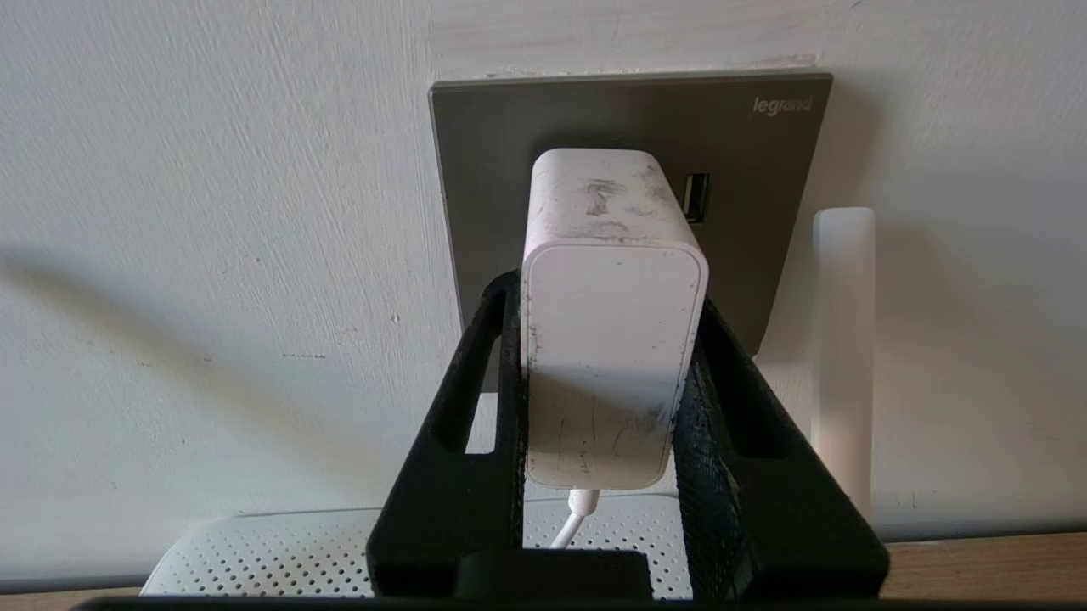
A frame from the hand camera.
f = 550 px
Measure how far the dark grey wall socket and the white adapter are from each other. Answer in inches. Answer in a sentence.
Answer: The white adapter lies at a distance from the dark grey wall socket of about 2.2 inches.
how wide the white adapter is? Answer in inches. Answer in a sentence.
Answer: Measured across, the white adapter comes to 1.2 inches.
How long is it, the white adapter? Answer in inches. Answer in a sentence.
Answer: The longest measurement of the white adapter is around 2.9 inches.
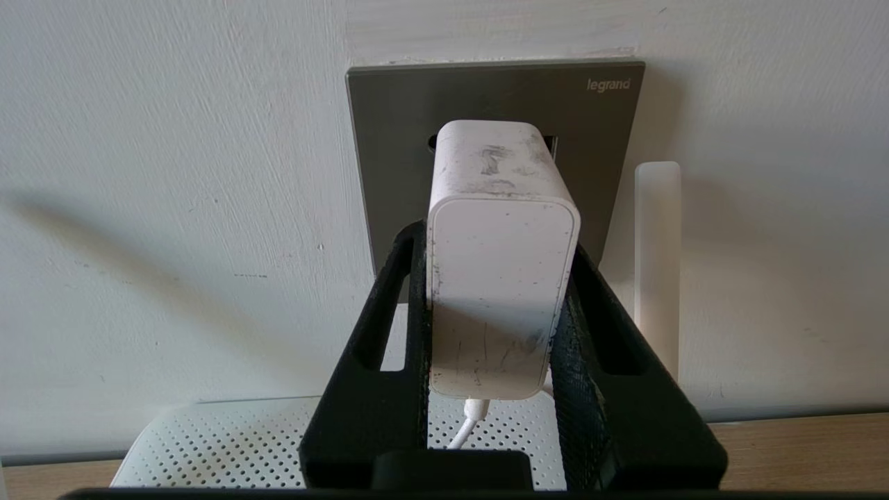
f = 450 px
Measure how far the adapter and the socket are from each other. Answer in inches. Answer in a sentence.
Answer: The socket lies at a distance from the adapter of about 2.8 inches.
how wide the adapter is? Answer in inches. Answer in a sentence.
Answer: Measured across, the adapter comes to 1.2 inches.
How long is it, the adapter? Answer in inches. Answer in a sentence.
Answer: The longest measurement of the adapter is around 2.9 inches.
